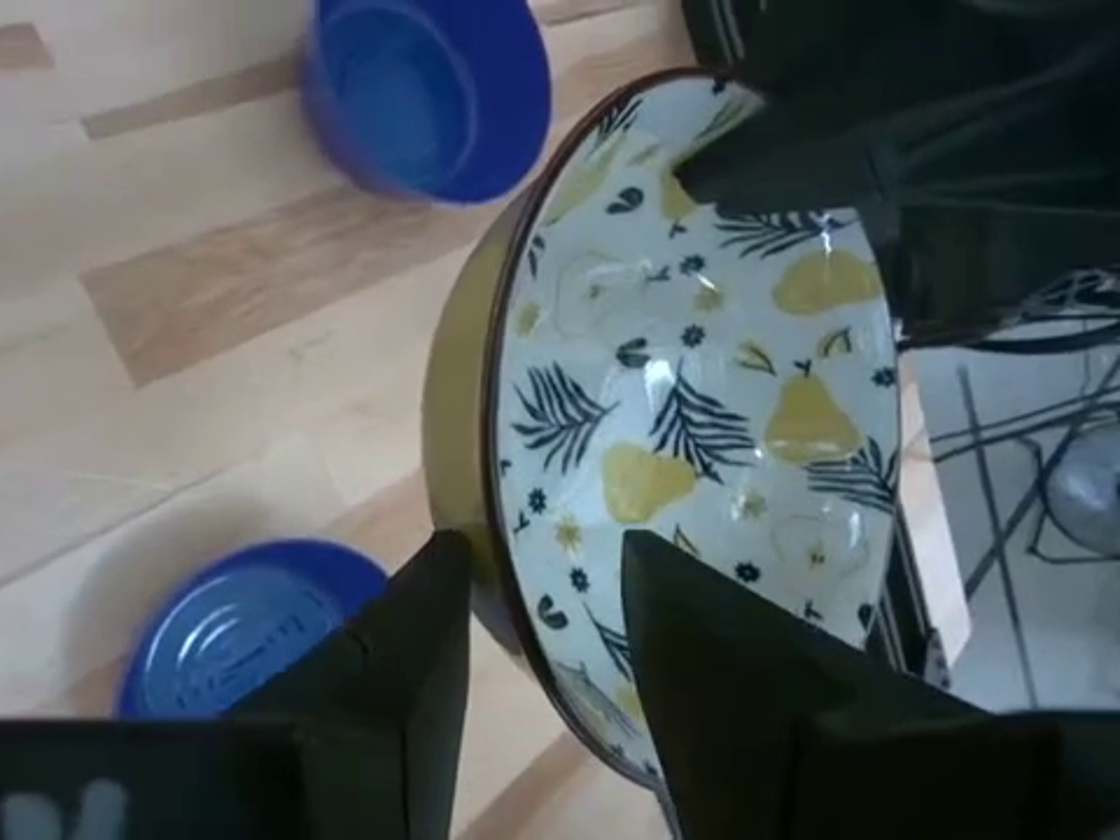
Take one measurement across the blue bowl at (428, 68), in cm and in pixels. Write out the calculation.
True size: about 11.2 cm
Edge pixels: (304, 101), (549, 101)
Size in pixels = 549 - 304 = 245 px
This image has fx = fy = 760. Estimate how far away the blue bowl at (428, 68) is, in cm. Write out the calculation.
Depth = focal length * true size / size in pixels = 760 * 11.2 / 245 = 34.7 cm
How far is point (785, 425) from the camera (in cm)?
16.9
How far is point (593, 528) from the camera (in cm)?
15.9
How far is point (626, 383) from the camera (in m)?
0.163
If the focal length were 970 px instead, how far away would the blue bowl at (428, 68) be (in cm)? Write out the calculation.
Depth = focal length * true size / size in pixels = 970 * 11.2 / 245 = 44.3 cm
